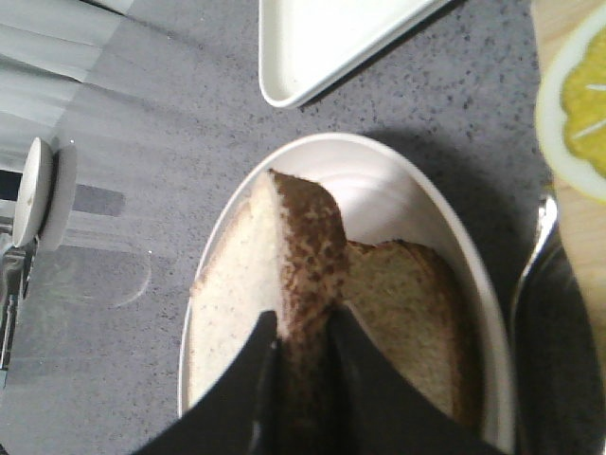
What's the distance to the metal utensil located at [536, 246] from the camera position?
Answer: 137 mm.
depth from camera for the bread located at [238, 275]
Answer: 148 mm.
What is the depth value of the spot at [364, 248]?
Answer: 168 mm.
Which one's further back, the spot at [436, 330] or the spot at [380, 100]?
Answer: The spot at [380, 100].
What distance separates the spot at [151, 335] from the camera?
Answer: 353 mm.
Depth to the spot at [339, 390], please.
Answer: 89 mm.
